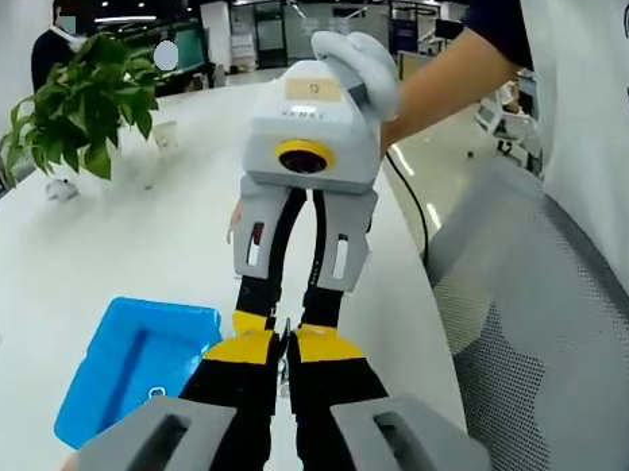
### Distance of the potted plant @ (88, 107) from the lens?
Approx. 336 mm

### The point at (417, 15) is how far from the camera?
Approx. 4520 mm

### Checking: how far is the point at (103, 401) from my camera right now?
Approx. 182 mm

